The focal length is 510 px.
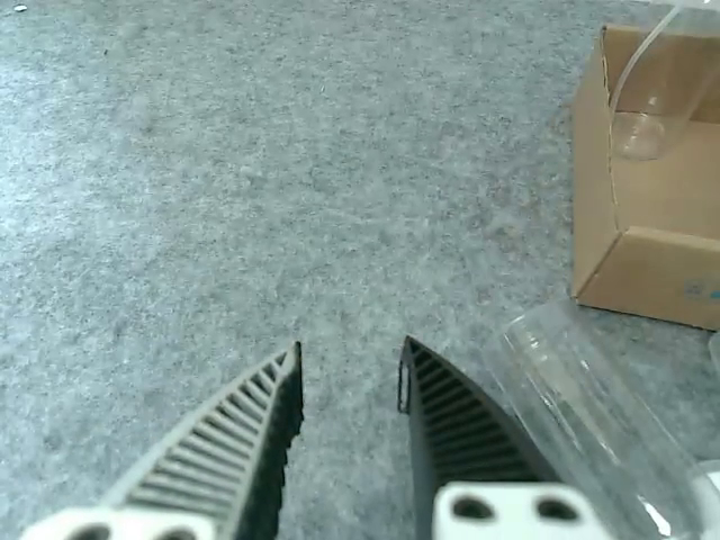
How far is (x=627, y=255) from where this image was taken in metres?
0.190

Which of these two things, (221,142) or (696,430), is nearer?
(696,430)

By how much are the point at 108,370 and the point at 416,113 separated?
0.628 feet

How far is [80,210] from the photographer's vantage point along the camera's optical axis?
24.5cm

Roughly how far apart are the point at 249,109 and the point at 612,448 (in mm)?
232

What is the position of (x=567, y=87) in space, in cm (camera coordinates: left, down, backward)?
(-11.5, -10.3, -28.0)

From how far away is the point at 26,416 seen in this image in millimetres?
197

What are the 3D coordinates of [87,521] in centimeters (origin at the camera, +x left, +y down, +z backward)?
(3.8, 3.5, -7.1)

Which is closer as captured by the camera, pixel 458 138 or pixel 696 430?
pixel 696 430

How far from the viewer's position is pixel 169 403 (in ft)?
0.646

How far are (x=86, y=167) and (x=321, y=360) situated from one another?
0.162 meters

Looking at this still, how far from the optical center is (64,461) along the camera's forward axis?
7.41 inches

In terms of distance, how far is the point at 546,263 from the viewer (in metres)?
0.221

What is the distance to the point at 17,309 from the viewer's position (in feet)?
0.723

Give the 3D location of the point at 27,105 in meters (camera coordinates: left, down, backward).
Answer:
(0.185, -0.095, -0.284)

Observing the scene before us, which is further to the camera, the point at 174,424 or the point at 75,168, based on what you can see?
the point at 75,168

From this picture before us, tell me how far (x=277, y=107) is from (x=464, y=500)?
0.241 meters

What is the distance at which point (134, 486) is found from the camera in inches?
3.20

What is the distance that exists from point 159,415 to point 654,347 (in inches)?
7.70

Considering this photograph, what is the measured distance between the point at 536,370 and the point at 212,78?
231 millimetres

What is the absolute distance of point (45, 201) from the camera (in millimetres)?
249
